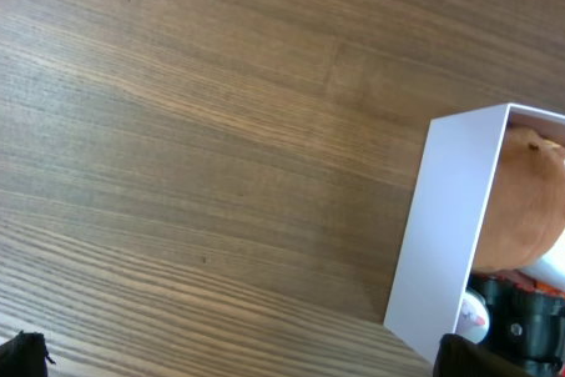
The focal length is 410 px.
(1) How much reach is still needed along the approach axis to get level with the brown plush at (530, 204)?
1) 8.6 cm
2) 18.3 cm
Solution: 2)
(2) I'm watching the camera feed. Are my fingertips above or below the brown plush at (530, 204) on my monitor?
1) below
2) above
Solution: 1)
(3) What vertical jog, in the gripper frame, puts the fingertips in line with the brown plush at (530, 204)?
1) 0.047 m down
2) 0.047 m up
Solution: 1)
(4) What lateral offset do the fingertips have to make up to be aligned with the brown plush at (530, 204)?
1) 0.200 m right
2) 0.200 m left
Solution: 1)
